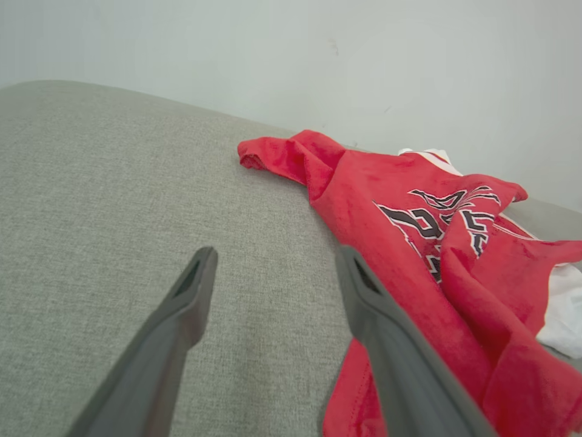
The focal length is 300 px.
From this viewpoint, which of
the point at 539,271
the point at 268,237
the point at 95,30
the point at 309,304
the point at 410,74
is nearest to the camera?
the point at 309,304

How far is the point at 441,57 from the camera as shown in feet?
1.92

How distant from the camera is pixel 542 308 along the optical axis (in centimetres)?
20.9

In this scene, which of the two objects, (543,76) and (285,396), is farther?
(543,76)

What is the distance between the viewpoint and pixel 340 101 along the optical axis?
2.053ft

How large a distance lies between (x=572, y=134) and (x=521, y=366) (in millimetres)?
873

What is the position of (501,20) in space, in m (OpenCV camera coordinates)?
(0.389, -0.365, 0.551)

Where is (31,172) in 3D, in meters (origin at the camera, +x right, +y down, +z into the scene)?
(-0.186, -0.033, 0.196)

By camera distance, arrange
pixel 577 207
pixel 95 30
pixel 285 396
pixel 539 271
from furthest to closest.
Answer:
1. pixel 577 207
2. pixel 95 30
3. pixel 539 271
4. pixel 285 396

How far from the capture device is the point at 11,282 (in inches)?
5.42

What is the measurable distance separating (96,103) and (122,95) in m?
0.05

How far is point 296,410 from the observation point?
0.459ft

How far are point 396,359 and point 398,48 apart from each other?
2.090 ft

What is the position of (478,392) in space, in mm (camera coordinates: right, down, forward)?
(83, 77, 138)

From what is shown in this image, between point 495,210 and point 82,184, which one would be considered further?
point 495,210

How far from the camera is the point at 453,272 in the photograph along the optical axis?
0.17 m

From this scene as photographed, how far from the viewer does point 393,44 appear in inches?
22.05

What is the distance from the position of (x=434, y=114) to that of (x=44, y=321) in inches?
29.00

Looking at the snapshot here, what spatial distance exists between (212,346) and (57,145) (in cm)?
21.1

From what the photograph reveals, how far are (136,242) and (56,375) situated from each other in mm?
78

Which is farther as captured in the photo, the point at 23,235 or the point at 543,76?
the point at 543,76

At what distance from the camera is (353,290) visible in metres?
0.08

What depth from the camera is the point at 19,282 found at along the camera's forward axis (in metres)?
0.14
